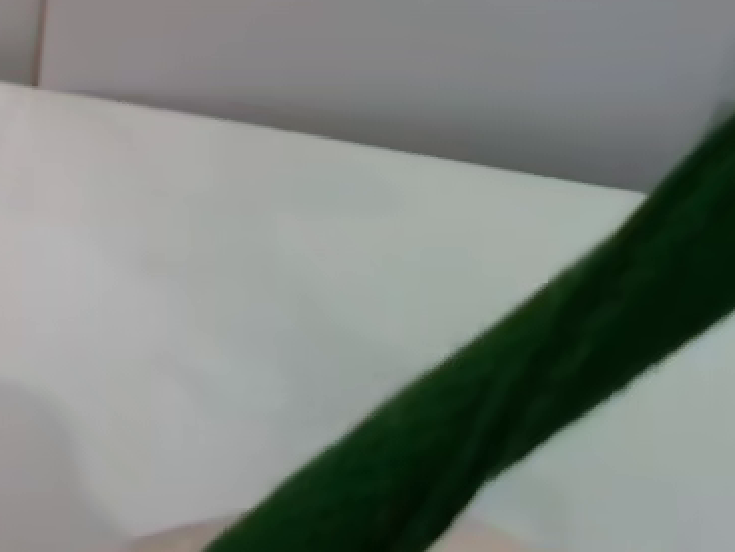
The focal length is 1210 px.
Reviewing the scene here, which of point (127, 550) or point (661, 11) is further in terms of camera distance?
point (661, 11)

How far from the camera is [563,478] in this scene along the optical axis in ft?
1.421

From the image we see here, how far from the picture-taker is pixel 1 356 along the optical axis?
42.5 centimetres

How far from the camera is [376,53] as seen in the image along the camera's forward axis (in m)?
0.638

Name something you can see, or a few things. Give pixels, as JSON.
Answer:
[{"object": "strap", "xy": [581, 356]}]

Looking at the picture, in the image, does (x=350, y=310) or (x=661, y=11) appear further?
(x=661, y=11)

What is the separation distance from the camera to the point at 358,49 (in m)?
0.636

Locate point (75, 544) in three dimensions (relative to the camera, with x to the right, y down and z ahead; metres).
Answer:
(-0.085, 0.079, 0.359)

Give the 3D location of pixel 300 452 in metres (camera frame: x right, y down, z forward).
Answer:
(-0.023, 0.060, 0.415)

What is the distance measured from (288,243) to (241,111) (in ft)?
0.448

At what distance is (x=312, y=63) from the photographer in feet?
2.087

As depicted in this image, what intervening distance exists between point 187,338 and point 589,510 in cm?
16.1

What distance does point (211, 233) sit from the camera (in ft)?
1.724

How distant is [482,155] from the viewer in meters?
0.679

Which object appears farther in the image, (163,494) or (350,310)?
(350,310)

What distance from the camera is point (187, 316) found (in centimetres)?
46.9

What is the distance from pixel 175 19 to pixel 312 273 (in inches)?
6.97
